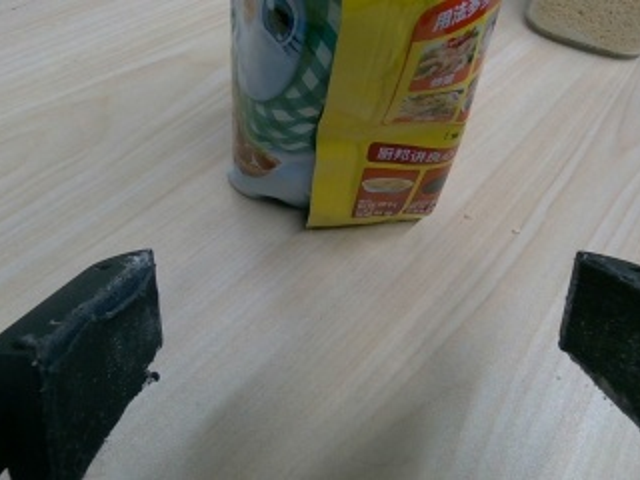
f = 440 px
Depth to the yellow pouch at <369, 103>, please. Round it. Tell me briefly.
Maybe 11 cm.
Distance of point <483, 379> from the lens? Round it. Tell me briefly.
13 cm.
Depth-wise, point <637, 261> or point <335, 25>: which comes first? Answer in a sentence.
Point <335, 25> is closest.
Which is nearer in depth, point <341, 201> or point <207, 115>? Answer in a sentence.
That's point <341, 201>.
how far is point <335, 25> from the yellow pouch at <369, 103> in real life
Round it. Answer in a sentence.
It comes to 2 cm.
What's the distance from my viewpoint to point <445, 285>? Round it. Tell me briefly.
Roughly 15 cm from the viewpoint.
